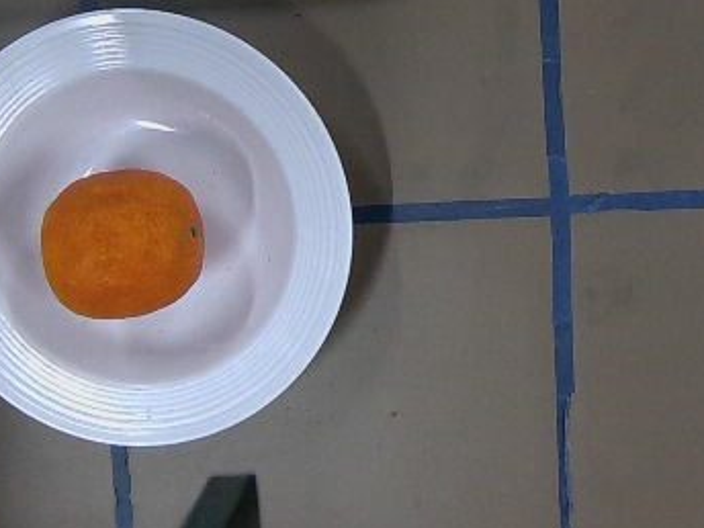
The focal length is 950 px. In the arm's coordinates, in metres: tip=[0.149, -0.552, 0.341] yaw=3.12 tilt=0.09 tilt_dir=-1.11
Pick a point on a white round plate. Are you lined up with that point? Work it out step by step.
White round plate: pixel (107, 91)
Spot straight below the gripper: (526, 248)
Offset right in the image: about -0.212 m
Offset up in the image: about 0.087 m
Image right, in the arm's axes = (cos(yaw), sin(yaw)) = (cos(3.12), sin(3.12)) = (-1.000, 0.022)
Image up, in the arm's axes = (-sin(yaw), cos(yaw)) = (-0.022, -1.000)
Move = offset right * image right + offset up * image up = -0.212 * (-1.000, 0.022) + 0.087 * (-0.022, -1.000) = (0.210, -0.092) m
New position = tip + move = (0.149, -0.552) + (0.210, -0.092) = (0.359, -0.644) m
Distance to move = sqrt(0.210^2 + (-0.092)^2) = 0.229 m
Lined up (within 0.02 m)? 0.229 >= 0.02, so no
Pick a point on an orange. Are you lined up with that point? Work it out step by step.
Orange: pixel (121, 230)
Spot straight below the gripper: (526, 248)
Offset right in the image: about -0.187 m
Offset up in the image: about 0.021 m
Image right, in the arm's axes = (cos(yaw), sin(yaw)) = (cos(3.12), sin(3.12)) = (-1.000, 0.022)
Image up, in the arm's axes = (-sin(yaw), cos(yaw)) = (-0.022, -1.000)
Move = offset right * image right + offset up * image up = -0.187 * (-1.000, 0.022) + 0.021 * (-0.022, -1.000) = (0.187, -0.025) m
New position = tip + move = (0.149, -0.552) + (0.187, -0.025) = (0.336, -0.577) m
Distance to move = sqrt(0.187^2 + (-0.025)^2) = 0.189 m
Lined up (within 0.02 m)? 0.189 >= 0.02, so no
